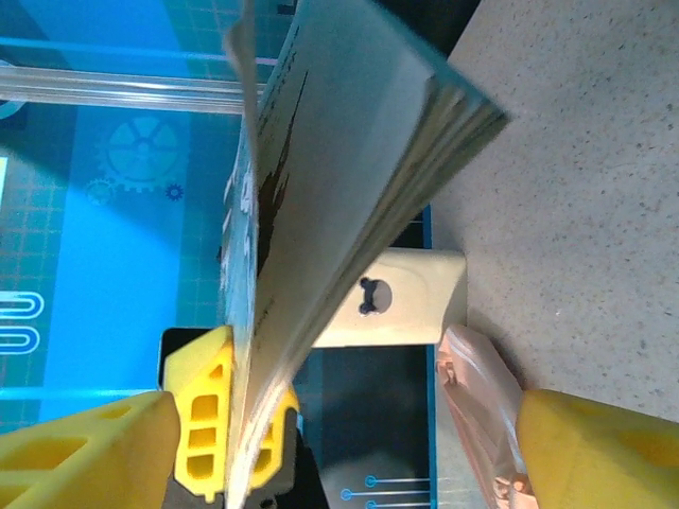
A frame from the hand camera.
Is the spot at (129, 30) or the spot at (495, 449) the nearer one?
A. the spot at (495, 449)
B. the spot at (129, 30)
A
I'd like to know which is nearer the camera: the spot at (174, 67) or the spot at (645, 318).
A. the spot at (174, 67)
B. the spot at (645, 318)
B
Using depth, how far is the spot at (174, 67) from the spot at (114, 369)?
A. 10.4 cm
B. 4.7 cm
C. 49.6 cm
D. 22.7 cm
C
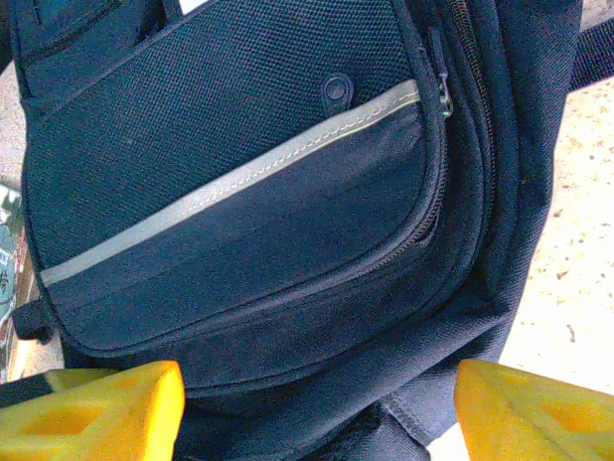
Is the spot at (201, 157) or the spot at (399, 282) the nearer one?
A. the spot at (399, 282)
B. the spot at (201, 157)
A
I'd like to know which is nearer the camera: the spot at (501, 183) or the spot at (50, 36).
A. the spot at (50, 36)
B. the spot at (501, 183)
B
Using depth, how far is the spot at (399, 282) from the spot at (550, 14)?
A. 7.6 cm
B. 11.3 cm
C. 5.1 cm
B
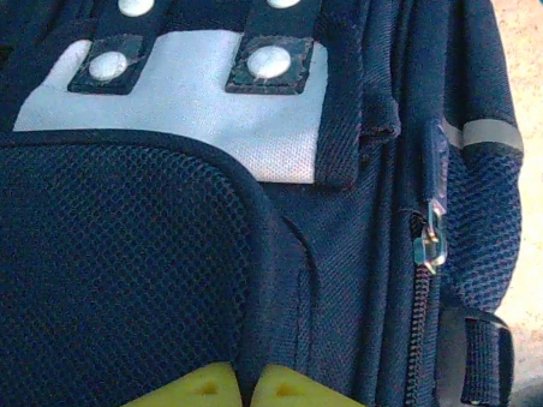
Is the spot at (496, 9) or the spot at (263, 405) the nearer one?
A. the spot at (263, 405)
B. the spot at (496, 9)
A
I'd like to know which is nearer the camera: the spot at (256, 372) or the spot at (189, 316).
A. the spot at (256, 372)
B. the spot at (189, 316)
A
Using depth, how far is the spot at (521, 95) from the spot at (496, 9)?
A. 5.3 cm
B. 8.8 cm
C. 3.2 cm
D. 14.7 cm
B
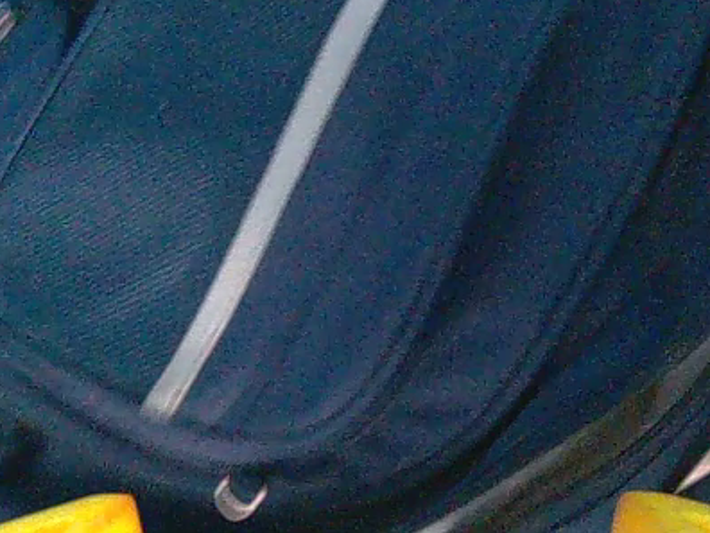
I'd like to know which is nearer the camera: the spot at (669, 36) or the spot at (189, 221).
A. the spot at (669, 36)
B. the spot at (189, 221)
A
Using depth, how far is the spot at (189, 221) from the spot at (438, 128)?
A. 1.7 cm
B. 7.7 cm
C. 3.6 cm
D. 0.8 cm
B
